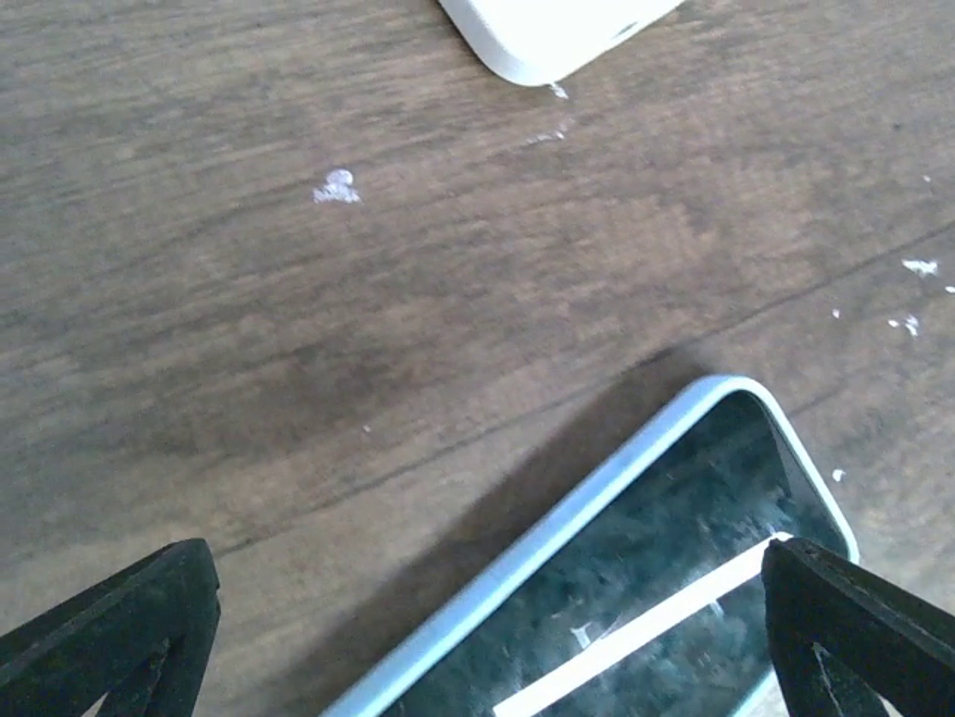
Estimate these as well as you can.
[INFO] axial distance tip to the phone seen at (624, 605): 3cm
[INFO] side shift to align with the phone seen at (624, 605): 3cm right
